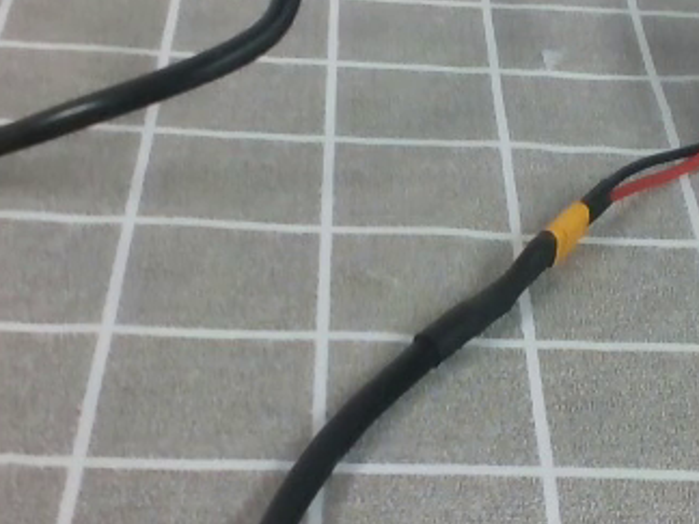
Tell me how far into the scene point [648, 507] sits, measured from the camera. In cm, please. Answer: 26.7 cm.
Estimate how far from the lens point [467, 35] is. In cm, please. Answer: 40.8 cm.
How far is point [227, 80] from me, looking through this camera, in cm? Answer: 38.5 cm.
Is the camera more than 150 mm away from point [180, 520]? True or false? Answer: True.
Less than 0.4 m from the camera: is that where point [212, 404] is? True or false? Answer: True.
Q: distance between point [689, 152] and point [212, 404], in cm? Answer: 15.6 cm.
